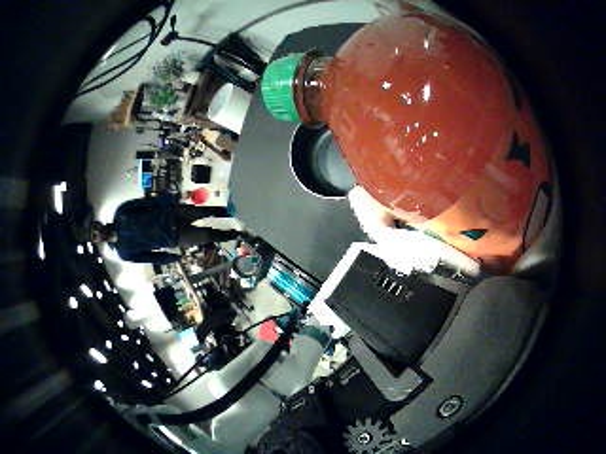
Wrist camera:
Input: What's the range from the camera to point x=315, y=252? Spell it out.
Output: Thirty-nine centimetres.
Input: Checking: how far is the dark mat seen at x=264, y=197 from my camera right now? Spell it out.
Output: Forty-six centimetres.
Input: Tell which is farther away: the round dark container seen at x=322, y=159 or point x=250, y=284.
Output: Point x=250, y=284.
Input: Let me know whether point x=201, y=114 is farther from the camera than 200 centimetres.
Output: No.
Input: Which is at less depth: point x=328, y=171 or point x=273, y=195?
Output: Point x=328, y=171.
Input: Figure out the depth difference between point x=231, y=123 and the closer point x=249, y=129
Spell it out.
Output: Thirty-two centimetres.
